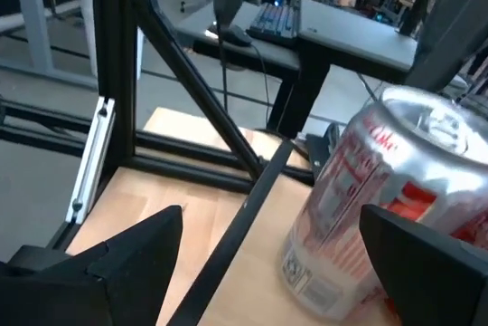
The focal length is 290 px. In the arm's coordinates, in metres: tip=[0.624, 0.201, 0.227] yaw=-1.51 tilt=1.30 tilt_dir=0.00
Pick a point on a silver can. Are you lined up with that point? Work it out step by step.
Silver can: at (421, 161)
Going straight down, the gripper lands at: (231, 319)
Error right in the image: about 0.049 m
Error up in the image: about 0.011 m
Image right, in the arm's axes = (cos(yaw), sin(yaw)) = (cos(-1.51), sin(-1.51)) = (0.061, -0.998)
Image up, in the arm's axes = (-sin(yaw), cos(yaw)) = (0.998, 0.061)
Move = error right * image right + error up * image up = 0.049 * (0.061, -0.998) + 0.011 * (0.998, 0.061) = (0.014, -0.048) m
Goal = tip + move = (0.624, 0.201) + (0.014, -0.048) = (0.638, 0.153) m
Distance to move = sqrt(0.014^2 + (-0.048)^2) = 0.050 m
Lined up (within 0.02 m)? 0.050 >= 0.02, so no
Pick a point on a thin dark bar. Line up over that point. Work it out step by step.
Thin dark bar: at (192, 307)
Going straight down, the gripper lands at: (231, 319)
Error right in the image: about -0.024 m
Error up in the image: about -0.014 m, after correcting for the viewing angle (in raw pixels, the point is above the landing spot)
Image right, in the arm's axes = (cos(yaw), sin(yaw)) = (cos(-1.51), sin(-1.51)) = (0.061, -0.998)
Image up, in the arm's axes = (-sin(yaw), cos(yaw)) = (0.998, 0.061)
Move = error right * image right + error up * image up = -0.024 * (0.061, -0.998) + (-0.014) * (0.998, 0.061) = (-0.015, 0.023) m
Goal = tip + move = (0.624, 0.201) + (-0.015, 0.023) = (0.609, 0.224) m
Distance to move = sqrt((-0.015)^2 + 0.023^2) = 0.027 m
Lined up to begin with (within 0.02 m)? 0.027 >= 0.02, so no
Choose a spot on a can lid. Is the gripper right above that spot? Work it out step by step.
Can lid: at (455, 130)
Going straight down, the gripper lands at: (231, 319)
Error right in the image: about 0.065 m
Error up in the image: about 0.023 m
Image right, in the arm's axes = (cos(yaw), sin(yaw)) = (cos(-1.51), sin(-1.51)) = (0.061, -0.998)
Image up, in the arm's axes = (-sin(yaw), cos(yaw)) = (0.998, 0.061)
Move = error right * image right + error up * image up = 0.065 * (0.061, -0.998) + 0.023 * (0.998, 0.061) = (0.027, -0.063) m
Goal = tip + move = (0.624, 0.201) + (0.027, -0.063) = (0.651, 0.138) m
Distance to move = sqrt(0.027^2 + (-0.063)^2) = 0.069 m
Lined up (within 0.02 m)? 0.069 >= 0.02, so no
